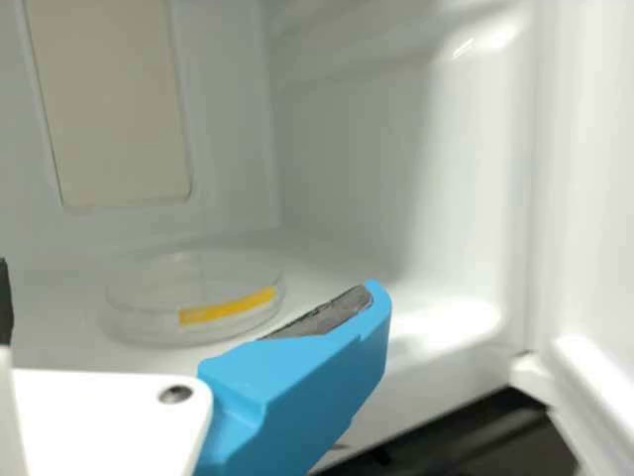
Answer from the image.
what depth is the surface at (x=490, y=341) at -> 204 millimeters
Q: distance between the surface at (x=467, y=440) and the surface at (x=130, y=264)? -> 269 millimeters
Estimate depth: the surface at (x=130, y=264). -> 349 millimeters
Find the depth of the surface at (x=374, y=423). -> 183 millimeters
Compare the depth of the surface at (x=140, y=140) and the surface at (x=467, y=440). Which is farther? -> the surface at (x=140, y=140)
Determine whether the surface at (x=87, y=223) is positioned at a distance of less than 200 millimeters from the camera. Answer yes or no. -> no
